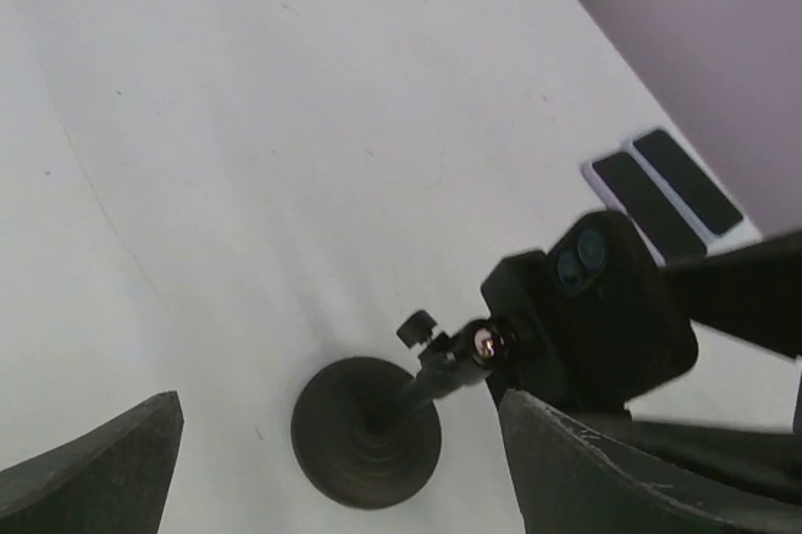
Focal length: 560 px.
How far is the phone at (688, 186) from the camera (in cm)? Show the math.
True span ≈ 14.0 cm
Edge pixels: (642, 137), (729, 229)
Apparent span = √((729 - 642)² + (229 - 137)²) = 127 px
Distance = focal length × true span / apparent span = 560 × 14.0 / 127 = 61.7 cm
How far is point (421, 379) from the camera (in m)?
0.302
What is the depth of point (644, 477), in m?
0.087
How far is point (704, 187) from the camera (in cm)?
63.5
